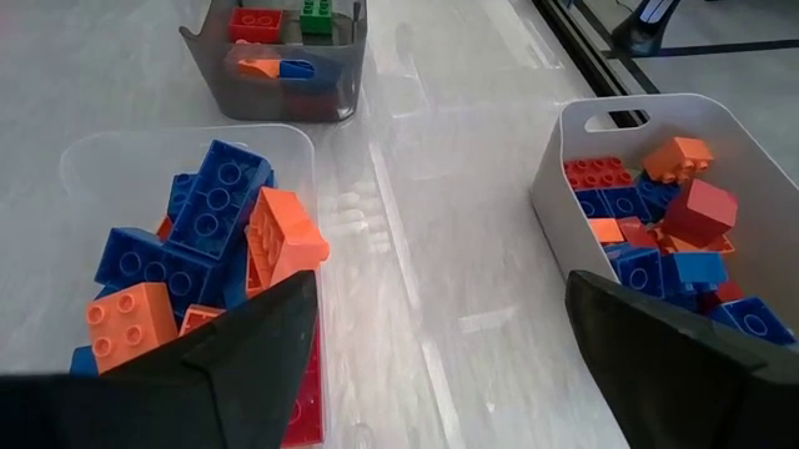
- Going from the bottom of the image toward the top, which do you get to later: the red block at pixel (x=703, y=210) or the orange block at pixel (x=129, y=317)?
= the red block
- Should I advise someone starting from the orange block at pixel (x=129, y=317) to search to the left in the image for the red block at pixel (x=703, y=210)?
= no
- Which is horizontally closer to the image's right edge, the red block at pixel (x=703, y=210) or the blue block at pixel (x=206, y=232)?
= the red block
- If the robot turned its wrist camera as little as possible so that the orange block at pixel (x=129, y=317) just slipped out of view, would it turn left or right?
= right
